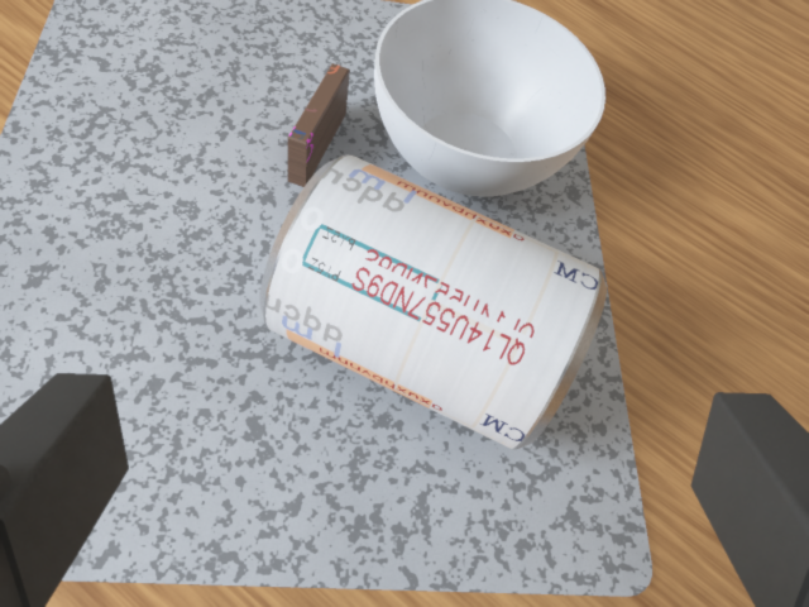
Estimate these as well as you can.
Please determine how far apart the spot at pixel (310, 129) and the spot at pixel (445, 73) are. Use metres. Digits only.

0.090

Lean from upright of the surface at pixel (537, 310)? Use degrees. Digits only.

78

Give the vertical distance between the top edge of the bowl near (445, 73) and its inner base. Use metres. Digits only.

0.052

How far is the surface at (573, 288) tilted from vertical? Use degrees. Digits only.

81

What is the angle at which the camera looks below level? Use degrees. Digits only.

60

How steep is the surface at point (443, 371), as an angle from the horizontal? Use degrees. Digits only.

63

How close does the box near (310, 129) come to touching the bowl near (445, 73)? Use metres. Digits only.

0.016

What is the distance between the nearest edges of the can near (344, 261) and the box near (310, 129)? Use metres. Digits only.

0.030

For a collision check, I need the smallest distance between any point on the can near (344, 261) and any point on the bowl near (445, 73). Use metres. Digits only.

0.022

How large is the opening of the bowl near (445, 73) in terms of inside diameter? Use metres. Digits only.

0.100

